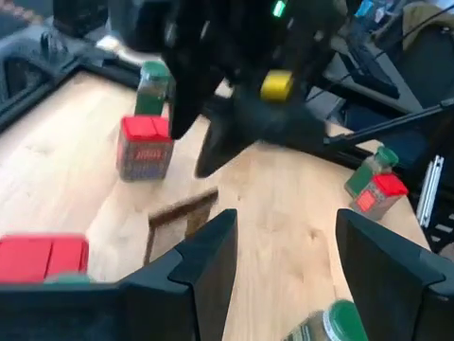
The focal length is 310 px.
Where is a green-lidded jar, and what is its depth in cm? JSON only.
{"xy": [378, 164], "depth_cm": 55.6}
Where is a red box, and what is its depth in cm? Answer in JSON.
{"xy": [29, 257], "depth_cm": 23.5}
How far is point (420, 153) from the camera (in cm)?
66.8
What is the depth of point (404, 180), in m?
0.692
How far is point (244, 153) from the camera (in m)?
0.573
